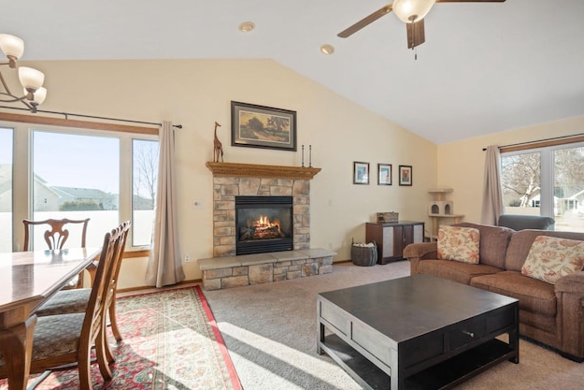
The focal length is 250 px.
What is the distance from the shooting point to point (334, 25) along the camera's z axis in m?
3.12

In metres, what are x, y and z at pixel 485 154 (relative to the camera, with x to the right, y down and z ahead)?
(3.79, -0.78, 4.95)

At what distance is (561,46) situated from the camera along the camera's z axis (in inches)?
110

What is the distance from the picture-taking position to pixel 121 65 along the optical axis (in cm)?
336

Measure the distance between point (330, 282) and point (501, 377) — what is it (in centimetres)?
216

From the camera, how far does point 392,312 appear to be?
1662mm

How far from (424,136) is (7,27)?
21.3ft

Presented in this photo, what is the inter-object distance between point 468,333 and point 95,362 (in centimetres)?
262

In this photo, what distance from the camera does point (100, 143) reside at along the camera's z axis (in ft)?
11.0

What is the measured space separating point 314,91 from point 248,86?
49.2 inches

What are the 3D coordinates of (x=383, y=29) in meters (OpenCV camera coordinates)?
(1.11, -1.99, 3.06)

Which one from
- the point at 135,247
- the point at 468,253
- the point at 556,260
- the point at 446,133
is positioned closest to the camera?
the point at 556,260

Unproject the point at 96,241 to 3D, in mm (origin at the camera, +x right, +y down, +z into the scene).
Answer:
(-2522, 606, 3319)

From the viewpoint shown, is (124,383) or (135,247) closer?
(124,383)

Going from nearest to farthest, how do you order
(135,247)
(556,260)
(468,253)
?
(556,260) < (468,253) < (135,247)

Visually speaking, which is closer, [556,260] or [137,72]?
[556,260]

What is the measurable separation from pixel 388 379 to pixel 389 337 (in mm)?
432

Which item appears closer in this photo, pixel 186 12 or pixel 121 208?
pixel 186 12

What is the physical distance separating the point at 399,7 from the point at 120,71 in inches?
135

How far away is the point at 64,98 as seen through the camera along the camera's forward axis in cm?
309

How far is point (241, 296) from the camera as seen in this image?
3.19m

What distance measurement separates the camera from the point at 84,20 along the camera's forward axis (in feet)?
7.85

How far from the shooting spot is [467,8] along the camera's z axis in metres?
2.59
